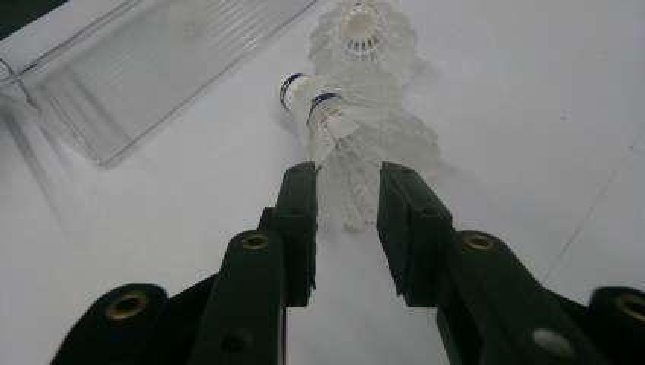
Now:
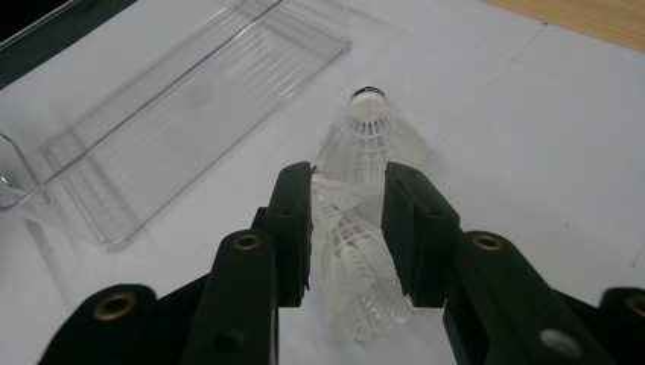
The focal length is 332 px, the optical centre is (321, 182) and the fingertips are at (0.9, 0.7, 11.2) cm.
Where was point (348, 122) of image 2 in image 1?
[340, 36]
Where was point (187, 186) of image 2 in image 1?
[179, 106]
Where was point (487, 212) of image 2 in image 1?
[481, 112]
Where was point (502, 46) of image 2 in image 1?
out of view
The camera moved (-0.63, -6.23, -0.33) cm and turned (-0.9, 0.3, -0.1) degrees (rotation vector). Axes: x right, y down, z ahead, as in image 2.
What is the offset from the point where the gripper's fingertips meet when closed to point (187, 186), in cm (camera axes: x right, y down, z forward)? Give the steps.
Same point in image 1: (179, 106)
Lens distortion: small
Without the rotation = (179, 106) rotated by (0.9, -0.3, 0.1) degrees = (177, 100)
Disparity in y = 100 - 186 = -86 px
Pixels from centre = 100 - 182 = -82 px
Depth = (focal length * move down - pixels from centre * move ahead) / disparity = (332 * (-6.23) - (-82) * (-0.33)) / (-86) = (-2068.36 - 27.06) / (-86) = -2095.42 / (-86) = 24.4 cm
Right of the camera = (x - centre x) * depth / focal length = (187 - 321) * 24.4 / 332 = -9.8 cm
Down from the camera = (y - centre y) * depth / focal length = (186 - 182) * 24.4 / 332 = 0.3 cm
Offset = (right, down, depth) - fingertips = (-9.8, 0.3, 24.4) - (0.9, 0.7, 11.2) = (-10.7, -0.4, 13.2) cm
If I closed now, would that point be between the fingertips? no
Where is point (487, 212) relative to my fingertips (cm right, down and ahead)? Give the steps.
Same point in image 1: (481, 112)
Lens distortion: small
Without the rotation = (481, 112) rotated by (0.9, -0.3, 0.1) degrees = (480, 107)
Disparity in y = 107 - 212 = -105 px
Pixels from centre = 107 - 182 = -75 px
Depth = (focal length * move down - pixels from centre * move ahead) / disparity = (332 * (-6.23) - (-75) * (-0.33)) / (-105) = (-2068.36 - 24.75) / (-105) = -2093.11 / (-105) = 19.9 cm
Right of the camera = (x - centre x) * depth / focal length = (487 - 321) * 19.9 / 332 = 9.9 cm
Down from the camera = (y - centre y) * depth / focal length = (212 - 182) * 19.9 / 332 = 1.8 cm
Offset = (right, down, depth) - fingertips = (9.9, 1.8, 19.9) - (0.9, 0.7, 11.2) = (9.0, 1.1, 8.7) cm
If I closed now, would that point be between the fingertips? no
